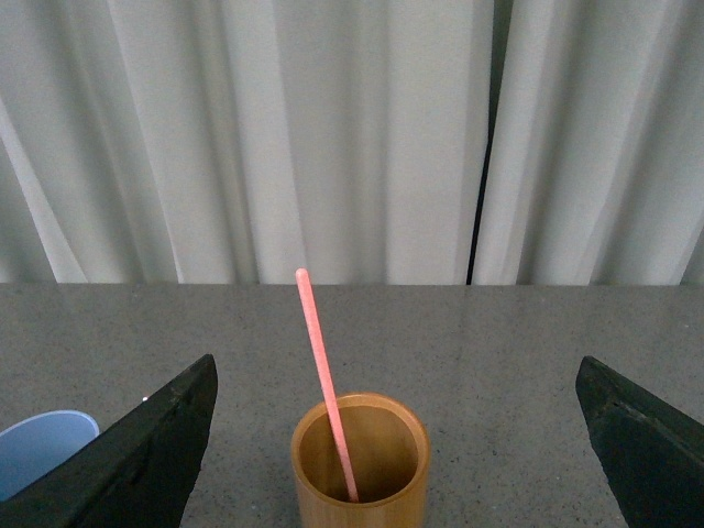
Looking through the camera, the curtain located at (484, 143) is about 56.9 centimetres away.
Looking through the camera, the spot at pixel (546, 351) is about 51.6 centimetres away.
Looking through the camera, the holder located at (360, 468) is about 31.0 centimetres away.
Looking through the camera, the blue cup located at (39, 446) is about 30.2 centimetres away.
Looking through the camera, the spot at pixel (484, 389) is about 46.5 centimetres away.
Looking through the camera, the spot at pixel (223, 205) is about 62.3 centimetres away.
